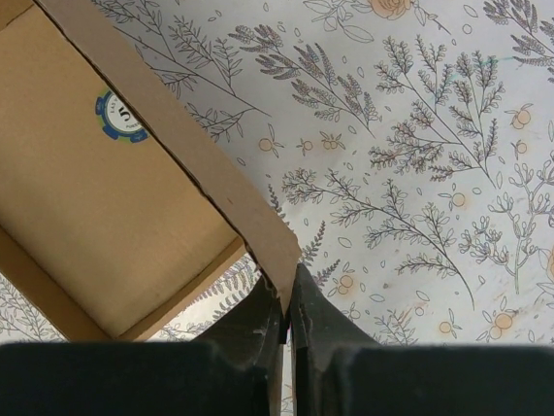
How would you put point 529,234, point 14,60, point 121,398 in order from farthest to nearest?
point 529,234
point 14,60
point 121,398

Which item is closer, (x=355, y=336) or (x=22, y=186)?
(x=355, y=336)

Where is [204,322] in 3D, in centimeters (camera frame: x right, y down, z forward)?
(-4.9, 7.8, 28.5)

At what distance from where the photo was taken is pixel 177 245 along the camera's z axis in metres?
0.273

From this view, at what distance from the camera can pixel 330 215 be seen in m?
0.280

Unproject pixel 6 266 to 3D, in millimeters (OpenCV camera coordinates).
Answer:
(-161, 35, 252)

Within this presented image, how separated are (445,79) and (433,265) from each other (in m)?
0.125

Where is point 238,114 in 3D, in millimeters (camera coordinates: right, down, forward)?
(-25, -60, 273)

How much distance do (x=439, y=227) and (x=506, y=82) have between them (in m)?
0.106

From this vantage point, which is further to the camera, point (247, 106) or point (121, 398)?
point (247, 106)

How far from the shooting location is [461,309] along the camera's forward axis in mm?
287

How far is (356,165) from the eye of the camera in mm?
277

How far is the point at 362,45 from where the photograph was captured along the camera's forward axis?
0.270m

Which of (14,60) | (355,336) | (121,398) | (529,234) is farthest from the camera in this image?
(529,234)

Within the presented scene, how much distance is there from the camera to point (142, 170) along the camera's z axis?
0.879 feet

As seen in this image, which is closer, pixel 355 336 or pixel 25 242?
pixel 355 336

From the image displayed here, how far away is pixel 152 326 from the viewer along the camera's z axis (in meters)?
0.262

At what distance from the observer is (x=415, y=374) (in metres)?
0.032

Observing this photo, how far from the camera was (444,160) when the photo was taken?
278 millimetres

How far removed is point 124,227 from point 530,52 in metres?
0.288

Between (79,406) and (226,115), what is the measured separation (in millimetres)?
254

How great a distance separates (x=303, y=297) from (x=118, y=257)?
0.200 meters

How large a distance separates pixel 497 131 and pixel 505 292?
4.38 inches
